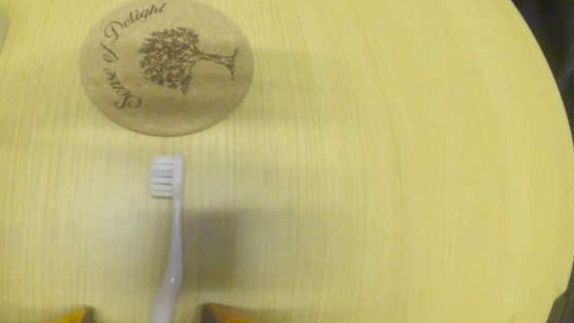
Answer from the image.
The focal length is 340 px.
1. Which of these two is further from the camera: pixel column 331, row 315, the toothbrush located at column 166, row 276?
Pixel column 331, row 315.
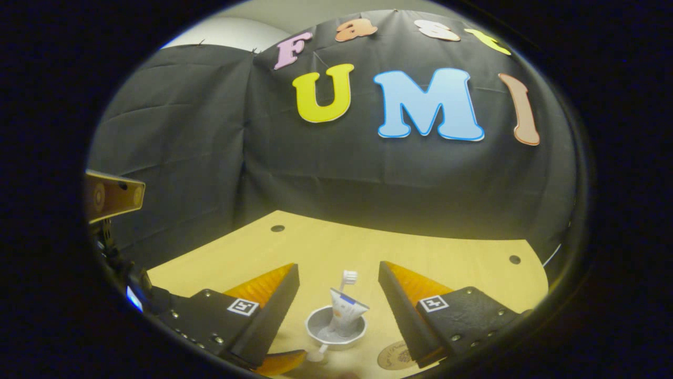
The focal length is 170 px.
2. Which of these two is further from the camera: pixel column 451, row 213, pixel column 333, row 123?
Pixel column 333, row 123.
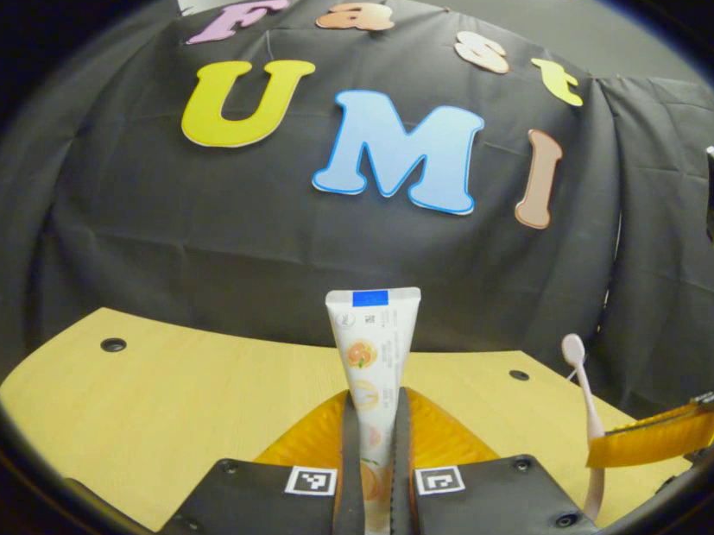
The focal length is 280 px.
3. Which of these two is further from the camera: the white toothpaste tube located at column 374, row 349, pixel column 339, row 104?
Pixel column 339, row 104.
